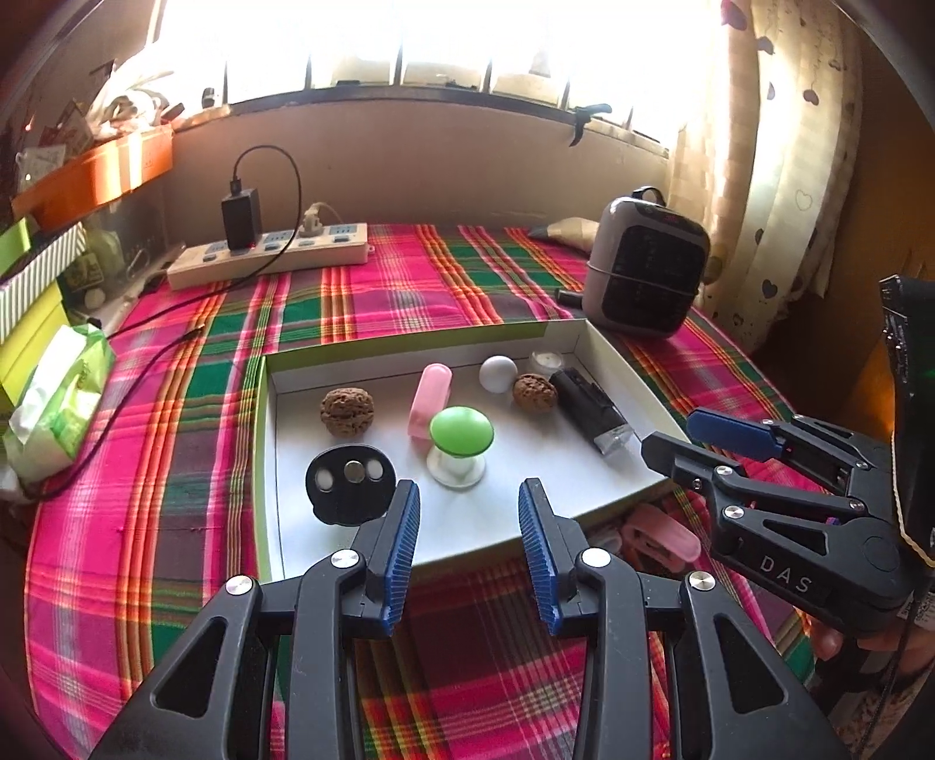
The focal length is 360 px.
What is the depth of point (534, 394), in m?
0.226
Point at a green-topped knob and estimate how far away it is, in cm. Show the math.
Pixel: (459, 431)
Opposite edges: (429, 432), (493, 432)
Apparent size = 493 - 429 = 64 px
True size ≈ 3.3 cm
Distance from the camera = focal length × true size / apparent size = 360 × 3.3 / 64 = 18.6 cm
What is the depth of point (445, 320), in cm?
31.1
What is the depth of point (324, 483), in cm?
16.2
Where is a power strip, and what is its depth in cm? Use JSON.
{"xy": [342, 244], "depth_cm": 35.8}
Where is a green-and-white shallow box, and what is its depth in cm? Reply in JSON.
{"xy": [468, 529], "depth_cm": 17.8}
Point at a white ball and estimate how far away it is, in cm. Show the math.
Pixel: (498, 373)
Opposite edges: (479, 374), (517, 374)
Apparent size = 517 - 479 = 38 px
True size ≈ 2.6 cm
Distance from the camera = focal length × true size / apparent size = 360 × 2.6 / 38 = 24.6 cm
